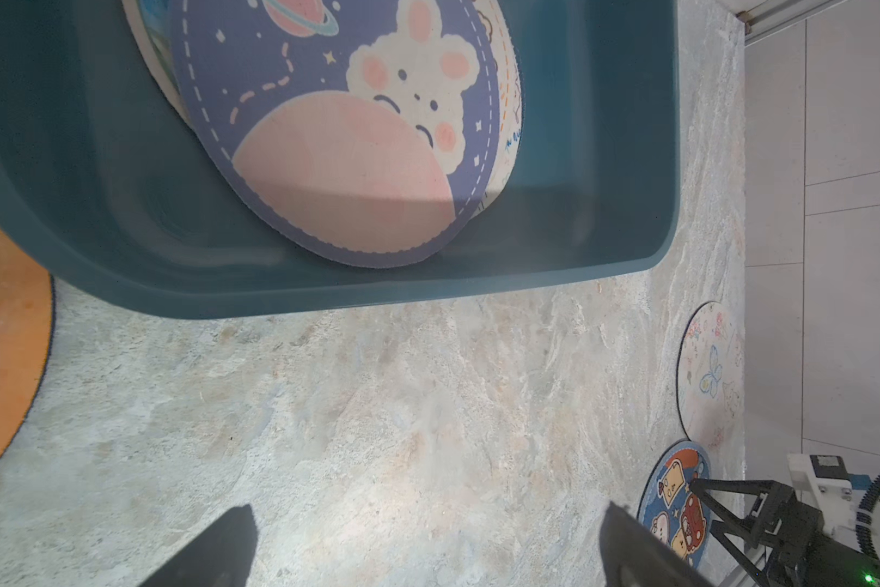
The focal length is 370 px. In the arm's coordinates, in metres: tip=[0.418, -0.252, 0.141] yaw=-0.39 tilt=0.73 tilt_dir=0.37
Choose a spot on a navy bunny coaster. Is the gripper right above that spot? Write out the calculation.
Navy bunny coaster: at (351, 137)
Going straight down, the gripper lands at: (309, 405)
Error right in the picture ≈ 0.016 m
Error up in the picture ≈ 0.133 m
Picture right, in the arm's axes = (cos(yaw), sin(yaw)) = (cos(-0.39), sin(-0.39)) = (0.925, -0.380)
Picture up, in the arm's axes = (-sin(yaw), cos(yaw)) = (0.380, 0.925)
Move = error right × picture right + error up × picture up = 0.016 × (0.925, -0.380) + 0.133 × (0.380, 0.925) = (0.065, 0.117) m
Target = tip + move = (0.418, -0.252) + (0.065, 0.117) = (0.483, -0.135) m
Distance to move = √(0.065² + 0.117²) = 0.134 m
Lined up (within 0.02 m)? 0.134 ≥ 0.02, so no
